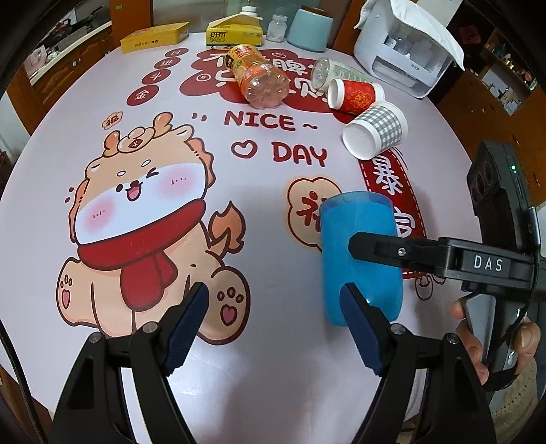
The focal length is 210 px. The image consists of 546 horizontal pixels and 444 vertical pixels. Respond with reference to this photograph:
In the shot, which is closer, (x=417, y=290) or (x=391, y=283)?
(x=391, y=283)

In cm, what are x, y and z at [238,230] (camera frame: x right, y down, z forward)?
(-3.0, -0.1, 18.5)

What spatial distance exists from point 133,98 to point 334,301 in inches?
15.09

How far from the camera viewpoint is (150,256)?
160 millimetres

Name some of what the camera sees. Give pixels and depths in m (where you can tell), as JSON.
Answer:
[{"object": "blue plastic cup", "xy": [358, 218], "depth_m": 0.147}, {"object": "orange plastic bottle", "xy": [256, 79], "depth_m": 0.204}, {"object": "red paper cup", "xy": [355, 97], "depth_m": 0.248}, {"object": "white appliance", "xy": [409, 57]}, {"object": "teal jar", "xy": [309, 24]}, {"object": "grey checked paper cup", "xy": [375, 135], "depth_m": 0.206}]

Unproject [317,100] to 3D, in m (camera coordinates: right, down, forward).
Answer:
(0.076, -0.214, 0.291)

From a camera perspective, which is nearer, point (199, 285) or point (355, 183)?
point (199, 285)

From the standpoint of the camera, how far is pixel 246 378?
139mm

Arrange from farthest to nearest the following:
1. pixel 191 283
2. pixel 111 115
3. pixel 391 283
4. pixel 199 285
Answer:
pixel 111 115 > pixel 191 283 > pixel 391 283 > pixel 199 285

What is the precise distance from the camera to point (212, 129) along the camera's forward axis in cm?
22.5

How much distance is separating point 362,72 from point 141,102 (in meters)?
0.540

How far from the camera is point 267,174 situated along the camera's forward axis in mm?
213

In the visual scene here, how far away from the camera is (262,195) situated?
0.665 feet

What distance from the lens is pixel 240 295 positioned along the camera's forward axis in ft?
0.540

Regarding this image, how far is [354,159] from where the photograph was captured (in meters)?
0.251

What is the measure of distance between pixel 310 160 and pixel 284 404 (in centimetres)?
25.3

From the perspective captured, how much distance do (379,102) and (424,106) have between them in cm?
45.6

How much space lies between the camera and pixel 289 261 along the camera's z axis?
184 mm
